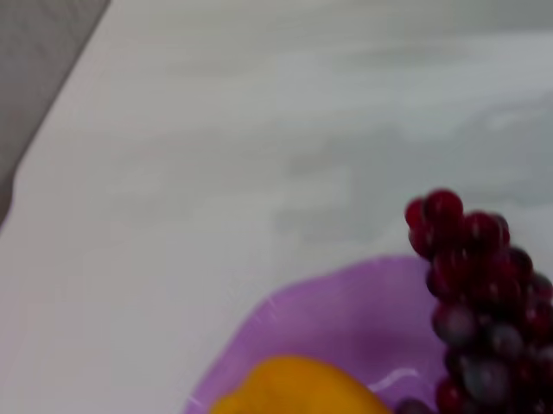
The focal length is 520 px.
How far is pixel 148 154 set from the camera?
536mm

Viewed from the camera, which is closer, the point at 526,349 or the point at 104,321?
the point at 526,349

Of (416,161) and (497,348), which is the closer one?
(497,348)

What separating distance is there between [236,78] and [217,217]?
0.175m

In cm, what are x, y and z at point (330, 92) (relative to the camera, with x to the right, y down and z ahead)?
(5.6, -11.0, 49.8)

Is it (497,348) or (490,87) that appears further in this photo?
(490,87)

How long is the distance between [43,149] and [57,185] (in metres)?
0.071

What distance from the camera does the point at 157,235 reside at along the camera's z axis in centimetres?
47.0

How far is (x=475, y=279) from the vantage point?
251 mm

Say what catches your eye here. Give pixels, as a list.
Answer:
- banana (294, 387)

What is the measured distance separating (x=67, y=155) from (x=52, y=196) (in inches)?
2.12

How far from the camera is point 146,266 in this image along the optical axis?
0.454m

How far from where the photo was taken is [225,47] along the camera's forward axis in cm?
59.1

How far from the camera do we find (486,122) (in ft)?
1.381

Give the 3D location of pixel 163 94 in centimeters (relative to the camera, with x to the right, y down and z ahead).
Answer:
(-11.8, -12.7, 58.4)

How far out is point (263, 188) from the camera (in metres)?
0.458

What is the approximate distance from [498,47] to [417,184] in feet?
0.504

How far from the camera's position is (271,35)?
57.5 cm
